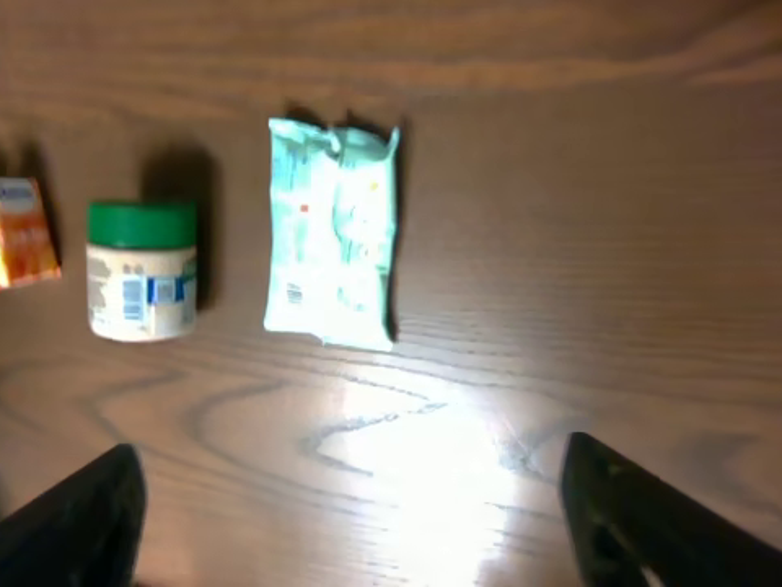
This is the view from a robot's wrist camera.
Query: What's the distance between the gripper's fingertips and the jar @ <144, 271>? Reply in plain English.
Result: Measured at the fingertips, my distance to the jar @ <144, 271> is 25.0 cm.
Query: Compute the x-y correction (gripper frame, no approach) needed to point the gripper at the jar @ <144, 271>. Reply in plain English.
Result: To line the gripper up with the jar @ <144, 271> in its own frame, it should move 11.8 cm left and 4.7 cm down.
